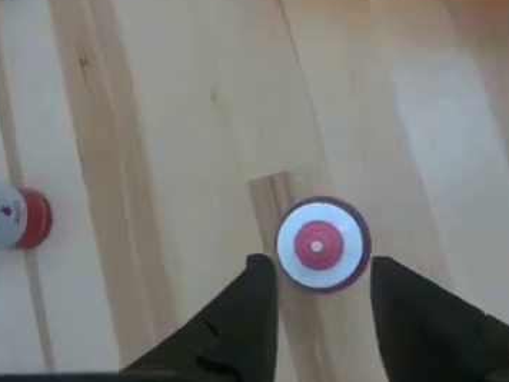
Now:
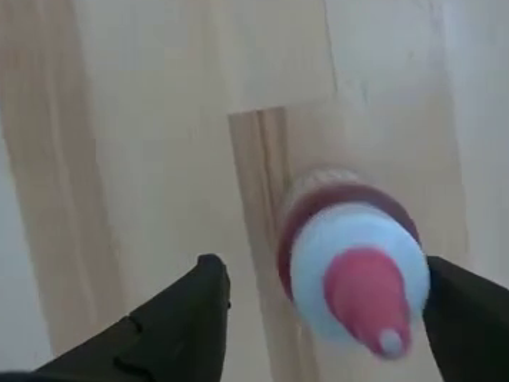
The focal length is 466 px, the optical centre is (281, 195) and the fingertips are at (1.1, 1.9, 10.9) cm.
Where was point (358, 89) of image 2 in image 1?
[342, 158]
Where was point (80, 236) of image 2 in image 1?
[144, 283]
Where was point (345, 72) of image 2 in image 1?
[331, 147]
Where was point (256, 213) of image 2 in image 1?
[274, 253]
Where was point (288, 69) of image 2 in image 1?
[287, 145]
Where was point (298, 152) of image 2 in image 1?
[300, 204]
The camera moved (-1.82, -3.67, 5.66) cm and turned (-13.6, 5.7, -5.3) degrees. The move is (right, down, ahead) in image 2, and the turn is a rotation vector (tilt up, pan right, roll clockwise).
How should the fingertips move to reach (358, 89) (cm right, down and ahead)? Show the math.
Same point in image 1: (342, 158)
Lens distortion: small
With the camera's turn undone = (342, 158) rotated by (13.6, -5.7, 5.3) degrees = (305, 47)
Shift in x = 305 - 358 = -53 px
Pixels from centre = 305 - 281 = 24 px
Depth = (focal length * move right - pixels from centre * move ahead) / shift = (466 * (-1.82) - 24 * 5.66) / (-53) = (-848.12 - 135.84) / (-53) = -983.96 / (-53) = 18.6 cm
Right of the camera = (x - centre x) * depth / focal length = (358 - 281) * 18.6 / 466 = 3.1 cm
Down from the camera = (y - centre y) * depth / focal length = (89 - 195) * 18.6 / 466 = -4.2 cm
From the fingertips = (right, down, depth) - fingertips = (3.1, -4.2, 18.6) - (1.1, 1.9, 10.9) = (2.0, -6.1, 7.7) cm
Between the fingers? no
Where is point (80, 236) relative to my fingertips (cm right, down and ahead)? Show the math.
Same point in image 1: (144, 283)
Lens distortion: small
With the camera's turn undone = (144, 283) rotated by (13.6, -5.7, 5.3) degrees = (91, 157)
Shift in y = 157 - 236 = -79 px
Pixels from centre = 157 - 195 = -38 px
Depth = (focal length * move down - pixels from centre * move ahead) / shift = (466 * (-3.67) - (-38) * 5.66) / (-79) = (-1710.22 - (-215.08)) / (-79) = -1495.14 / (-79) = 18.9 cm
Right of the camera = (x - centre x) * depth / focal length = (80 - 281) * 18.9 / 466 = -8.2 cm
Down from the camera = (y - centre y) * depth / focal length = (236 - 195) * 18.9 / 466 = 1.7 cm
From the fingertips = (right, down, depth) - fingertips = (-8.2, 1.7, 18.9) - (1.1, 1.9, 10.9) = (-9.3, -0.2, 8.0) cm
Between the fingers? no
